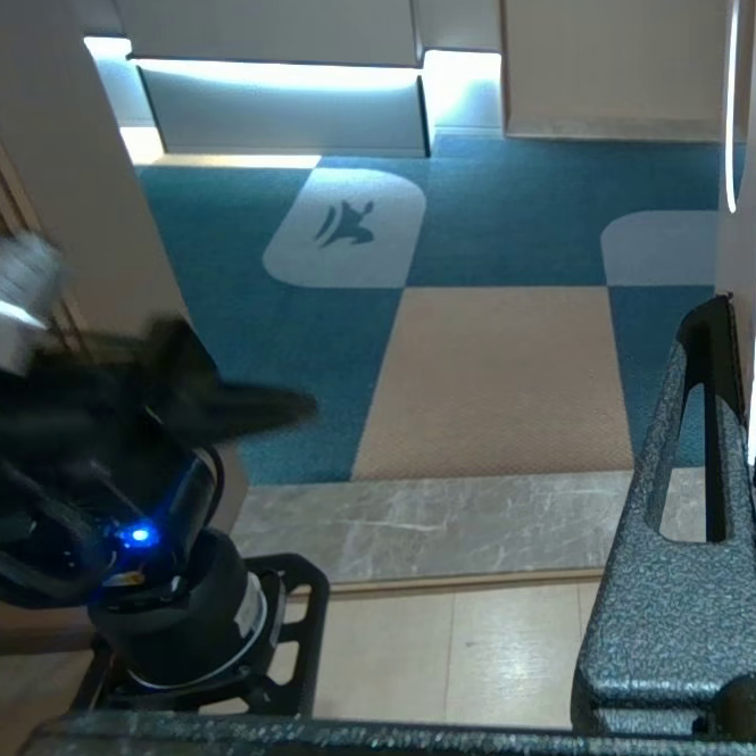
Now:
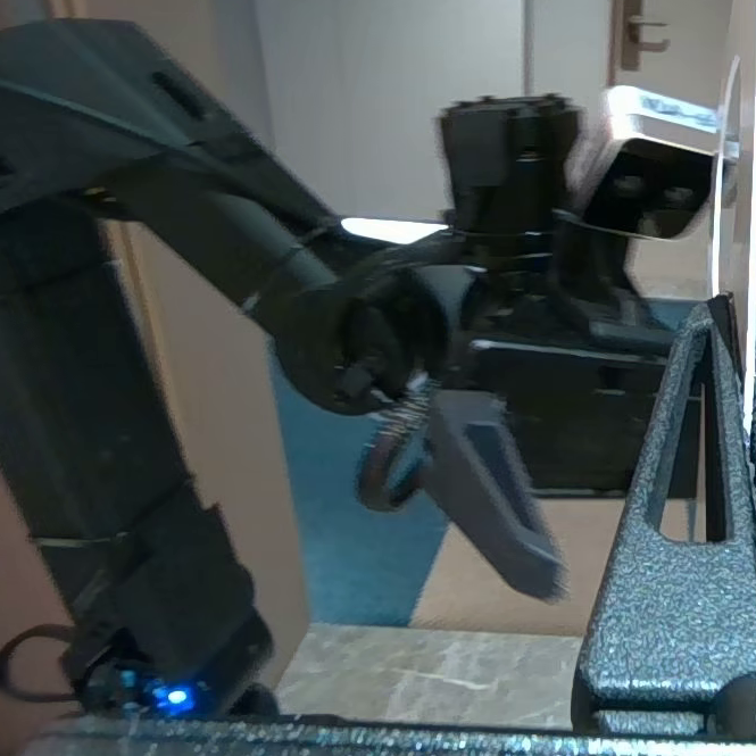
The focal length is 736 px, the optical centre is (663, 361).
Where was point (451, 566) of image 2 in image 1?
[385, 420]
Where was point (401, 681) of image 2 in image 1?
[351, 531]
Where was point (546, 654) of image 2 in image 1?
[491, 493]
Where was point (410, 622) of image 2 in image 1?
[351, 476]
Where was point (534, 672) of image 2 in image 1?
[482, 510]
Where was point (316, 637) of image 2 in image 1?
[257, 498]
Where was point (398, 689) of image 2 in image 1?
[349, 539]
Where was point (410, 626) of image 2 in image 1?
[352, 480]
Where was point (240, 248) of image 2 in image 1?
moved
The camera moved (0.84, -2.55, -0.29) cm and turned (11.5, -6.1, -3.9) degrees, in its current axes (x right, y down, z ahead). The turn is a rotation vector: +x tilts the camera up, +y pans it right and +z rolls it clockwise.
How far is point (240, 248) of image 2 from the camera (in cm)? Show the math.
Match in image 1: it moved, so can't triangulate
Estimated depth ≈ 27.3 cm
